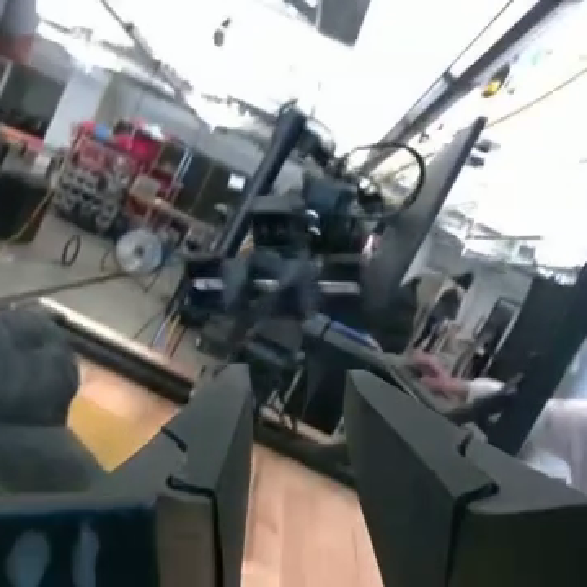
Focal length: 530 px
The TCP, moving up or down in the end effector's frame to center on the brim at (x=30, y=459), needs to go 18.9 centimetres down.
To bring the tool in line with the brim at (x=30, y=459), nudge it left.
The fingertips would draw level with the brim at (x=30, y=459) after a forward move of 23.0 centimetres.
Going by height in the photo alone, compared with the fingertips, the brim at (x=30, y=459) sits lower.
